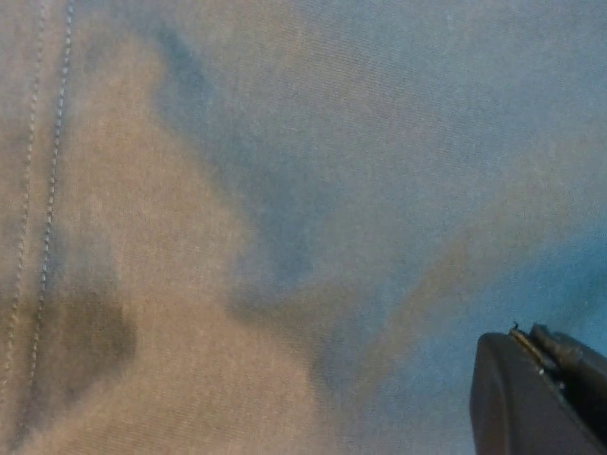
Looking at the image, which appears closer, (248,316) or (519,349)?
(519,349)

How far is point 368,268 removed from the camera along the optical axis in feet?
0.512

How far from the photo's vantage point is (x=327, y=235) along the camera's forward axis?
6.05 inches

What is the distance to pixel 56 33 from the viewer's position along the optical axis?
14.1cm

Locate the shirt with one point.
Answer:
(279, 190)

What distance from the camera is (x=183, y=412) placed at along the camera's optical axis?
5.85 inches

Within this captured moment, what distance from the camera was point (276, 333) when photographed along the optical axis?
15.4 cm

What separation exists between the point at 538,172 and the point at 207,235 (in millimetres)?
93

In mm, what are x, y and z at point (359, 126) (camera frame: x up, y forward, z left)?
(27, 154, -15)

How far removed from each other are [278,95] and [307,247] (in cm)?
4.1

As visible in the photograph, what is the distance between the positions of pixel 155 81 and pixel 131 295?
5.5 centimetres

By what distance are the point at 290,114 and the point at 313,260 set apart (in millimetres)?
39

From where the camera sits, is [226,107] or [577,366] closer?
[577,366]

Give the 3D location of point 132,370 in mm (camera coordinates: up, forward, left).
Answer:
(-37, 148, 44)

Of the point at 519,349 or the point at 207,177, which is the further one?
the point at 207,177

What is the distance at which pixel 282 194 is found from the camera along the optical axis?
0.153m

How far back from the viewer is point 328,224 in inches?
6.06

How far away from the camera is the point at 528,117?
16.0 centimetres
